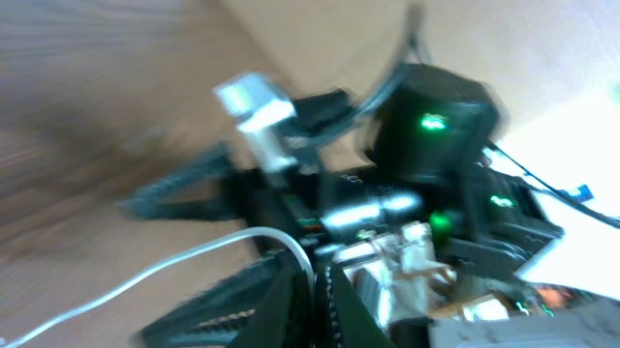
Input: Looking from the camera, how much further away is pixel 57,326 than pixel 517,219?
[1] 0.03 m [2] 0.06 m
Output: 2
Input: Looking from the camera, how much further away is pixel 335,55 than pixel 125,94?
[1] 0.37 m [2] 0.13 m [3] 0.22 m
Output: 1
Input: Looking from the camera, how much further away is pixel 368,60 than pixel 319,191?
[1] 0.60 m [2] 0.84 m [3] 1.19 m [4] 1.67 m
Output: 1
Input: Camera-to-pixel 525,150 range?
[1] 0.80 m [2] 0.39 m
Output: 1
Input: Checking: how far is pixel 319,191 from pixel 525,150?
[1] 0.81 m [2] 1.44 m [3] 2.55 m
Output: 1
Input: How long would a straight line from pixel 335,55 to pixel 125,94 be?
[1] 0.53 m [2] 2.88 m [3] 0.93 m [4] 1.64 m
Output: 1
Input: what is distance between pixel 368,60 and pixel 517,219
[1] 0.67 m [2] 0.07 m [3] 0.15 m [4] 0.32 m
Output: 1
